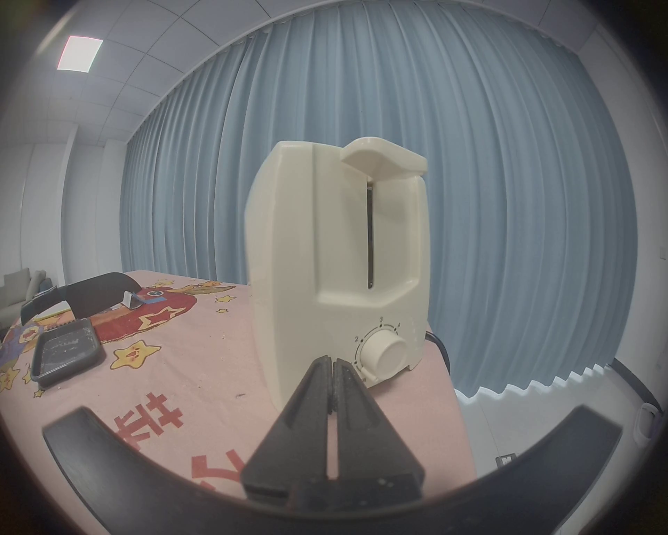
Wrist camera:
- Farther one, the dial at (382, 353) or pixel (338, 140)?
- Pixel (338, 140) is further.
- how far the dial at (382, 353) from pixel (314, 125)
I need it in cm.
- My estimate is 102.9 cm.
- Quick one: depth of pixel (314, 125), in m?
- 0.768 m, roughly.
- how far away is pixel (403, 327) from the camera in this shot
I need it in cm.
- Around 11.3 cm.
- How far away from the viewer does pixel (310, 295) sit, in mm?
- Somewhere near 84 mm.
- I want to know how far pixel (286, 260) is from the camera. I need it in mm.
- Approximately 79 mm.
